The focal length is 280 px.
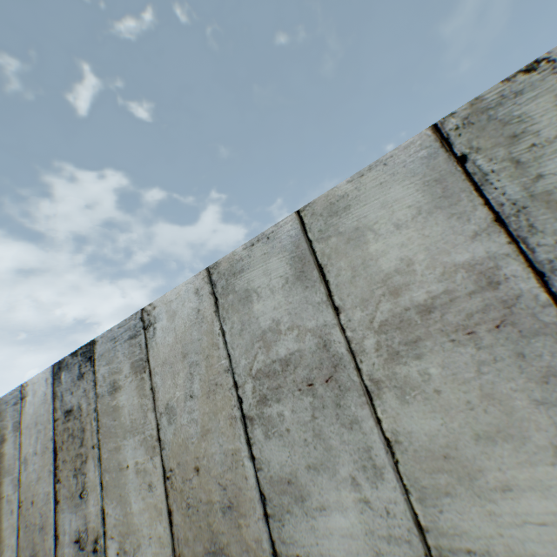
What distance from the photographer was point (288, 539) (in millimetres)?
2162

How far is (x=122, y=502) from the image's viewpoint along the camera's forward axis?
322 centimetres

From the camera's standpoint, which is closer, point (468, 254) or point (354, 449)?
point (468, 254)

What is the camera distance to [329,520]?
6.66ft

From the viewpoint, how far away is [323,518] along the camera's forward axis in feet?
6.73

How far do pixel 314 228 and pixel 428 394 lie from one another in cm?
152

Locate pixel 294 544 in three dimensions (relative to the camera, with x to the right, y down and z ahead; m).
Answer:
(0.12, 2.03, 2.13)

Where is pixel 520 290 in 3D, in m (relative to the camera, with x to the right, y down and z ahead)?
(1.45, 0.07, 1.68)

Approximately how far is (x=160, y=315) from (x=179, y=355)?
0.60 meters

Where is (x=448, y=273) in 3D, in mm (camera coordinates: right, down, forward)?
(1151, -32, 1884)

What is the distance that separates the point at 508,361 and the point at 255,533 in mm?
2343

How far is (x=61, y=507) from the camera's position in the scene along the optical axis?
386 cm

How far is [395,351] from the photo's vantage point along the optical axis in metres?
1.98

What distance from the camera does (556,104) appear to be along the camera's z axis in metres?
1.73

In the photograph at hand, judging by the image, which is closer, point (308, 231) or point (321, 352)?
point (321, 352)

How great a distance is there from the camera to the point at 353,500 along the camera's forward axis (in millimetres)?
1967

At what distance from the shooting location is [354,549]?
192cm

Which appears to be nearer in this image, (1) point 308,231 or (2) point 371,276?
(2) point 371,276

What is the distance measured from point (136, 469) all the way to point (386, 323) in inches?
129

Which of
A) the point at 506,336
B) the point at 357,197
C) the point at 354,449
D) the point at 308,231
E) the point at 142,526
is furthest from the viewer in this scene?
the point at 142,526

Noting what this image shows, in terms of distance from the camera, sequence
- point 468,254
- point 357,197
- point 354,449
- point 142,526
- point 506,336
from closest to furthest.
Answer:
point 506,336 → point 468,254 → point 354,449 → point 357,197 → point 142,526

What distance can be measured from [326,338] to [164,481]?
240cm

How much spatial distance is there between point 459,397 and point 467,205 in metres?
1.26
